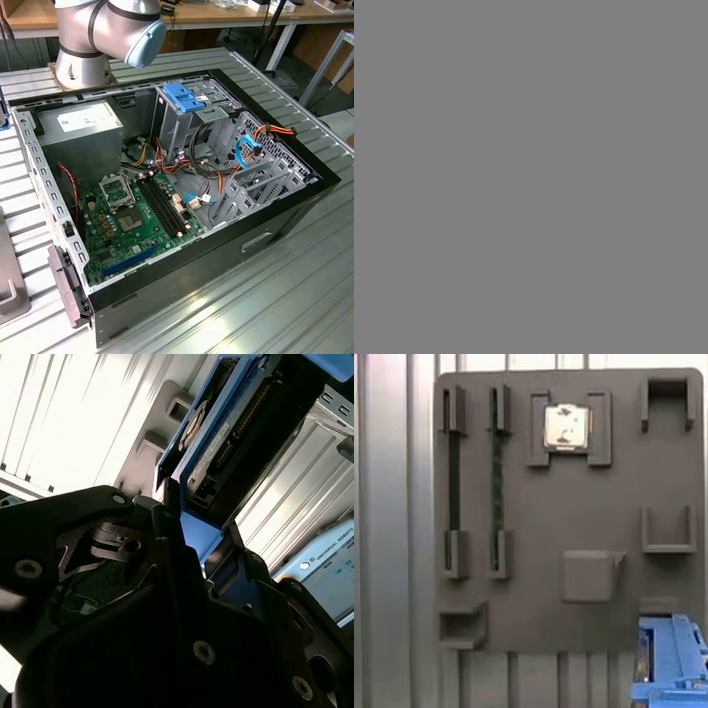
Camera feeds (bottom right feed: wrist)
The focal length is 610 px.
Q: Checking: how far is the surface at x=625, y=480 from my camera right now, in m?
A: About 0.465 meters
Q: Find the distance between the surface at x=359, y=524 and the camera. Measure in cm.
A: About 52.0 centimeters
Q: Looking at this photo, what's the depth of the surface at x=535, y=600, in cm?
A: About 48.1 centimeters
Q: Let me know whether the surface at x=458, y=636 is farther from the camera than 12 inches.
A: Yep
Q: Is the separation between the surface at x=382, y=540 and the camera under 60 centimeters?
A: Yep
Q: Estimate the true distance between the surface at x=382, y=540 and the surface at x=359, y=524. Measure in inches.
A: About 0.9 inches
